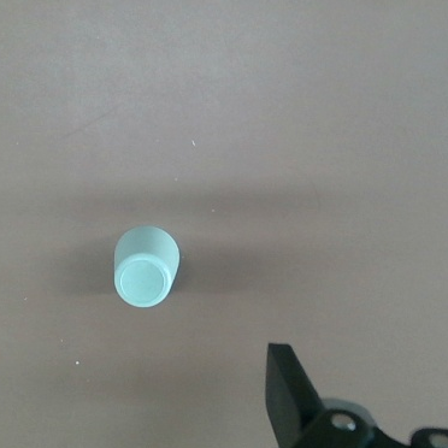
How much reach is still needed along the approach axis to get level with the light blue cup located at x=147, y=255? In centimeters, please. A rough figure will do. 29 cm
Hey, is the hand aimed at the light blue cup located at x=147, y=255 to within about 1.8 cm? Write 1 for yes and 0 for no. 0
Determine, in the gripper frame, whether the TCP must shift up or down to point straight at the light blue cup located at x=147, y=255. down
